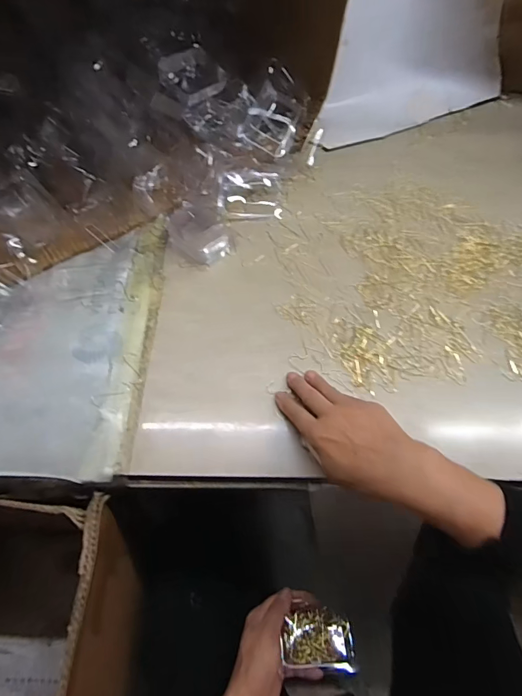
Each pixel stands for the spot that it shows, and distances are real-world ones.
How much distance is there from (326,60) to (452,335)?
1.419 ft

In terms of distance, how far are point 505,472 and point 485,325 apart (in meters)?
0.178

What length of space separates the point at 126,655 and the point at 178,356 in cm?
35.7

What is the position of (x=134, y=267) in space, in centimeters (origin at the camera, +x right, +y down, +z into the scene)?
(-17.3, -11.0, 54.6)

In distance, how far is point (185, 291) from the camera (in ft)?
1.723

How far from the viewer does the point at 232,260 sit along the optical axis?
1.805ft

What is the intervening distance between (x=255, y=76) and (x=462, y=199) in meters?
0.358

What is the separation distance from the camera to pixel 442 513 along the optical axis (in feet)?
0.980

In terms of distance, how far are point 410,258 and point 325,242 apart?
0.382ft

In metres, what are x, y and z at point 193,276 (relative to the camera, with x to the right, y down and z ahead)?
(-0.090, -0.096, 0.537)

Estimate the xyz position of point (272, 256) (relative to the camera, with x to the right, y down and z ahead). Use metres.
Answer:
(0.016, -0.127, 0.553)

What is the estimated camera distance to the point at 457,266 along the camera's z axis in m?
0.537

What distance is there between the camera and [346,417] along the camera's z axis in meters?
0.359

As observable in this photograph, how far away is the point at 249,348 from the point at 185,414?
10.9 centimetres

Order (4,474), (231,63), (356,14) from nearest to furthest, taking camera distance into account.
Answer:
(4,474)
(231,63)
(356,14)

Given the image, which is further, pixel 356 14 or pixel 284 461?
pixel 356 14

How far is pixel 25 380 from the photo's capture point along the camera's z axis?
0.460 m

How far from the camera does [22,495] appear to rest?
0.423m

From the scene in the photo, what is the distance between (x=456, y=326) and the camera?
0.491 metres

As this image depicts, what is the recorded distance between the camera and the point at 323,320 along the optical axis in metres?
0.495

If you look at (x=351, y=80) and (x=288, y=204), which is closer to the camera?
(x=288, y=204)

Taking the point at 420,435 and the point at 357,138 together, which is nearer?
the point at 420,435

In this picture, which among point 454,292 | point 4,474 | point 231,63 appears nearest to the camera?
point 4,474
